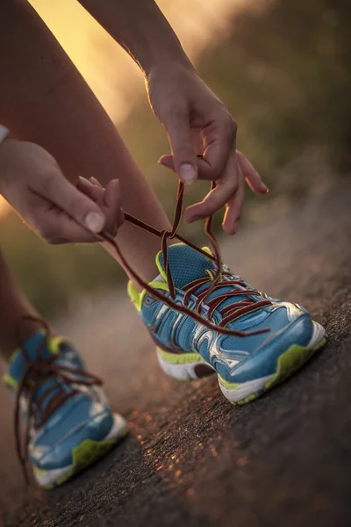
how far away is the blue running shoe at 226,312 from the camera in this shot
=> 0.846 m
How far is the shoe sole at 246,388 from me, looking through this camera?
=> 0.770 m
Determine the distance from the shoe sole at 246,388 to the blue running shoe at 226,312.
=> 0.108 m
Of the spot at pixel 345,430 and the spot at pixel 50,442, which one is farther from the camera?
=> the spot at pixel 50,442
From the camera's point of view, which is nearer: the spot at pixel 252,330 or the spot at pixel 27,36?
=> the spot at pixel 252,330
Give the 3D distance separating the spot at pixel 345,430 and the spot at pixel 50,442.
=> 0.503 m
